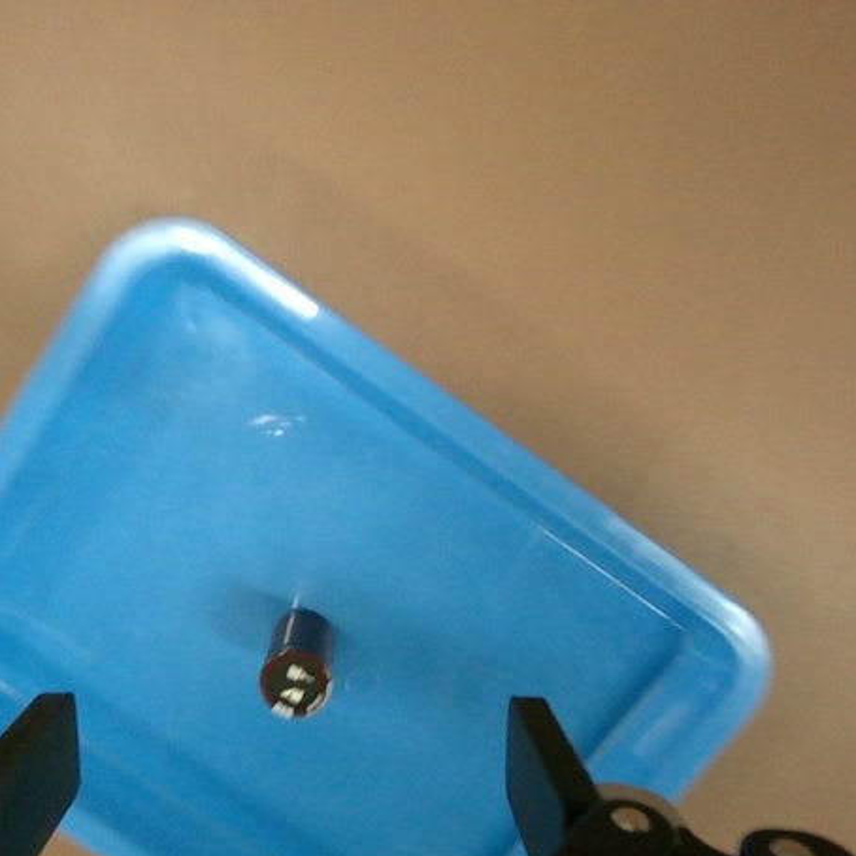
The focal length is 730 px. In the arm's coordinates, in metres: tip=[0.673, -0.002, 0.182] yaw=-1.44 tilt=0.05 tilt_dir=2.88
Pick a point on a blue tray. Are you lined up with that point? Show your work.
Blue tray: at (212, 457)
Spot straight below the gripper: (322, 547)
Error right in the image ≈ -0.049 m
Error up in the image ≈ 0.043 m
Image right, in the arm's axes = (cos(yaw), sin(yaw)) = (cos(-1.44), sin(-1.44)) = (0.130, -0.991)
Image up, in the arm's axes = (-sin(yaw), cos(yaw)) = (0.991, 0.130)
Move = error right · image right + error up · image up = -0.049 · (0.130, -0.991) + 0.043 · (0.991, 0.130) = (0.036, 0.054) m
Goal = tip + move = (0.673, -0.002) + (0.036, 0.054) = (0.709, 0.052) m
Distance to move = √(0.036² + 0.054²) = 0.065 m
Lined up (within 0.02 m)? 0.065 ≥ 0.02, so no
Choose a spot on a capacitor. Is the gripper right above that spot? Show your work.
Capacitor: at (296, 674)
Spot straight below the gripper: (322, 547)
Error right in the image ≈ -0.010 m
Error up in the image ≈ -0.042 m
Image right, in the arm's axes = (cos(yaw), sin(yaw)) = (cos(-1.44), sin(-1.44)) = (0.130, -0.991)
Image up, in the arm's axes = (-sin(yaw), cos(yaw)) = (0.991, 0.130)
Move = error right · image right + error up · image up = -0.010 · (0.130, -0.991) + (-0.042) · (0.991, 0.130) = (-0.043, 0.004) m
Goal = tip + move = (0.673, -0.002) + (-0.043, 0.004) = (0.630, 0.002) m
Distance to move = √((-0.043)² + 0.004²) = 0.043 m
Lined up (within 0.02 m)? 0.043 ≥ 0.02, so no
